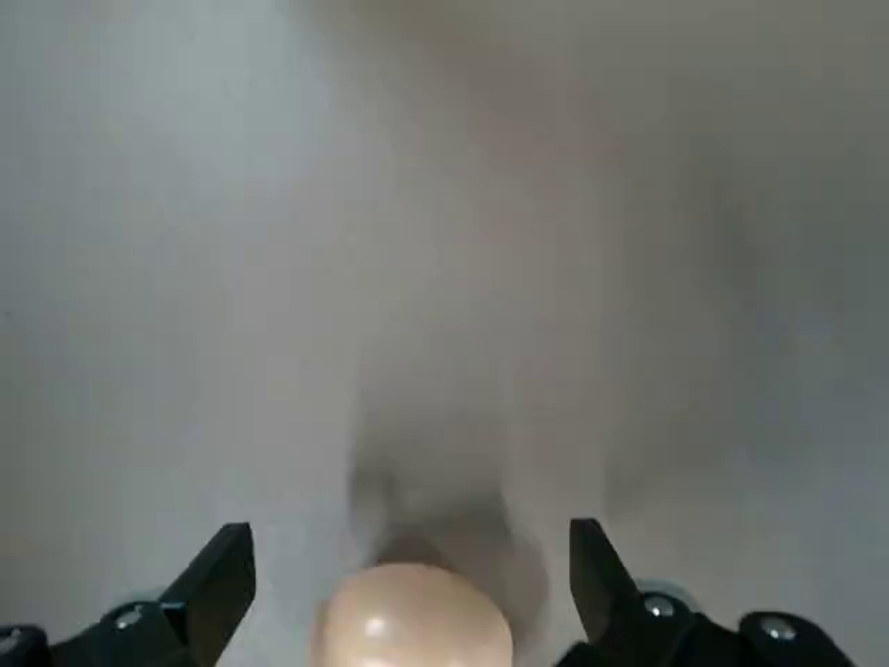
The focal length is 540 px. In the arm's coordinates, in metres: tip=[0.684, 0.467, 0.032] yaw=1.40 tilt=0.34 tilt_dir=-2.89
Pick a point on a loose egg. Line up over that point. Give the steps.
Loose egg: pixel (409, 617)
Spot straight below the gripper: (428, 515)
Gap right in the picture ≈ 0.000 m
Gap up in the picture ≈ -0.022 m
Picture right, in the arm's axes = (cos(yaw), sin(yaw)) = (cos(1.40), sin(1.40)) = (0.170, 0.985)
Picture up, in the arm's axes = (-sin(yaw), cos(yaw)) = (-0.985, 0.170)
Move = gap right * picture right + gap up * picture up = 0.000 * (0.170, 0.985) + (-0.022) * (-0.985, 0.170) = (0.022, -0.004) m
New position = tip + move = (0.684, 0.467) + (0.022, -0.004) = (0.706, 0.463) m
Distance to move = sqrt(0.022^2 + (-0.004)^2) = 0.022 m
Lined up to begin with (within 0.02 m)? 0.022 >= 0.02, so no
